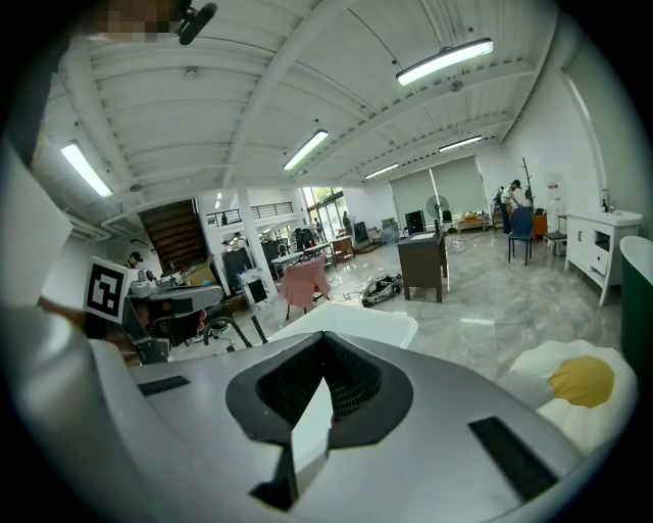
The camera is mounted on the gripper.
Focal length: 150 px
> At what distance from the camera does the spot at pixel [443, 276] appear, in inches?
80.7
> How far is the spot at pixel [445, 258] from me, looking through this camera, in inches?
76.5
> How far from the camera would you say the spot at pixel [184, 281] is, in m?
2.262
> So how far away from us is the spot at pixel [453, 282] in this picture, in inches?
71.0
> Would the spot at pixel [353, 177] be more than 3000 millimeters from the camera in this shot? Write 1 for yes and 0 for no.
1
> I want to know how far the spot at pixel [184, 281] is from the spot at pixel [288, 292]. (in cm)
219.6
